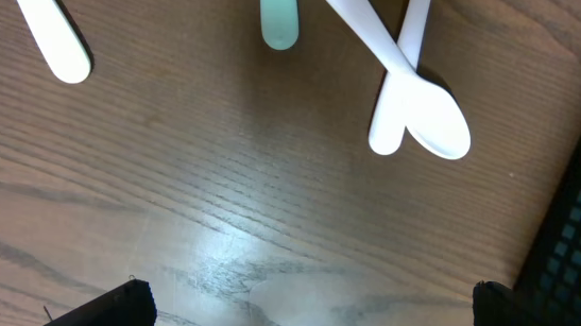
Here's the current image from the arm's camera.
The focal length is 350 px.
[request] Would the centre of the photo get closer to the long white handle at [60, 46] if the long white handle were nudged slightly rightward?
[reply] Yes
[request] Splitting the image down the middle, would the left piece hold more or less of the long white handle than the right piece?
[reply] More
